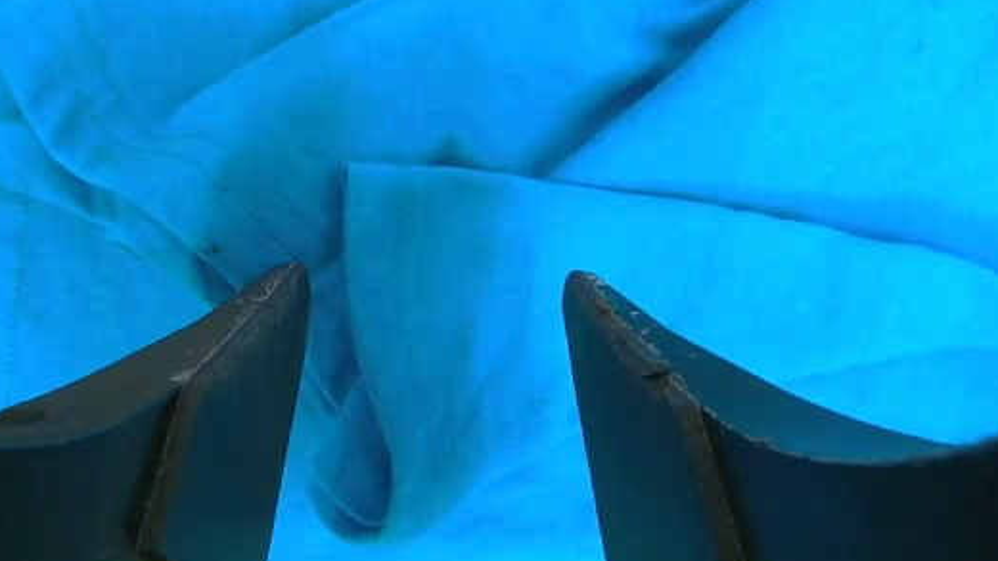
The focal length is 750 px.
1. Fingertips to the blue cloth seen at (772,115), what's the distance (cm)?
~9.6 cm.
